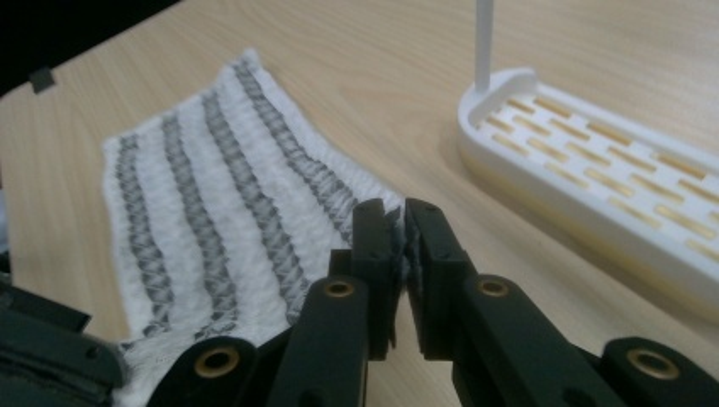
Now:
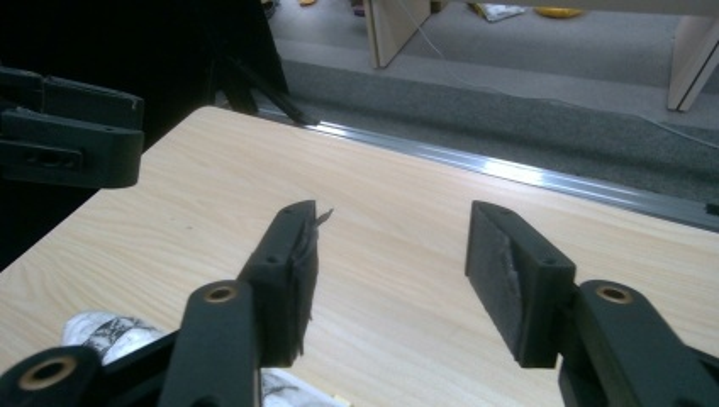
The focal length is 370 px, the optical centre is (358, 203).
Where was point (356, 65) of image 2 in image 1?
out of view
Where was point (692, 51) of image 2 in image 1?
out of view
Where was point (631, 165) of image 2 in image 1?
out of view
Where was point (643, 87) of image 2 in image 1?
out of view
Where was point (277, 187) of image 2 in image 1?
out of view
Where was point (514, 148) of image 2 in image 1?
out of view
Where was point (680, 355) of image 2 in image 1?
on the gripper
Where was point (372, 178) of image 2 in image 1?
out of view
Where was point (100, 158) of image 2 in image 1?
moved
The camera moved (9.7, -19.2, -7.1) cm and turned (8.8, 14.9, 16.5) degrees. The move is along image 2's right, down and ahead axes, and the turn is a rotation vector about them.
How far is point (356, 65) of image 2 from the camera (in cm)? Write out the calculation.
Match in image 1: out of view, so can't triangulate
Depth by eye ≈ 179.0 cm
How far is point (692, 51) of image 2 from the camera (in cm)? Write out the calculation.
Match in image 1: out of view, so can't triangulate
Depth by eye ≈ 123.6 cm
